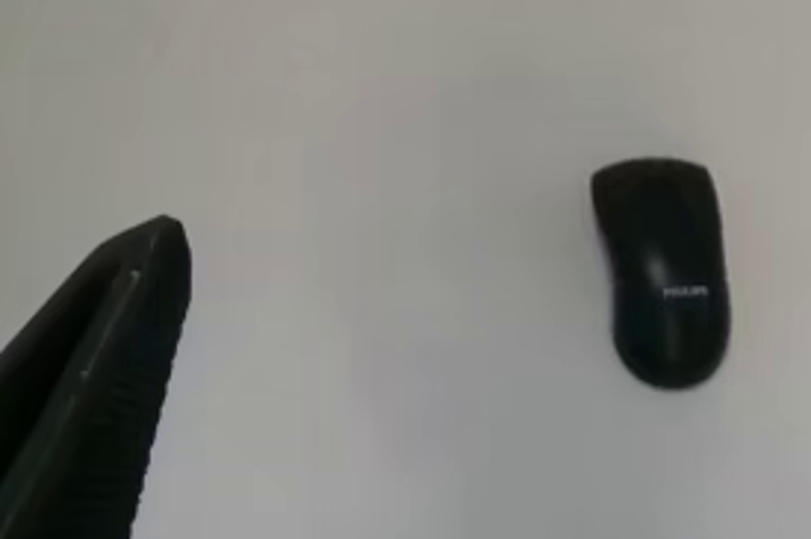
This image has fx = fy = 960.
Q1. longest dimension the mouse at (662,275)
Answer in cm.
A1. At its longest, the mouse at (662,275) measures roughly 11.0 centimeters.

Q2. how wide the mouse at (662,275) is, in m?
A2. The width of the mouse at (662,275) is 0.050 meters.

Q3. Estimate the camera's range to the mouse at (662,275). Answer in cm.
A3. The distance from the camera to the mouse at (662,275) is 42.7 centimeters.

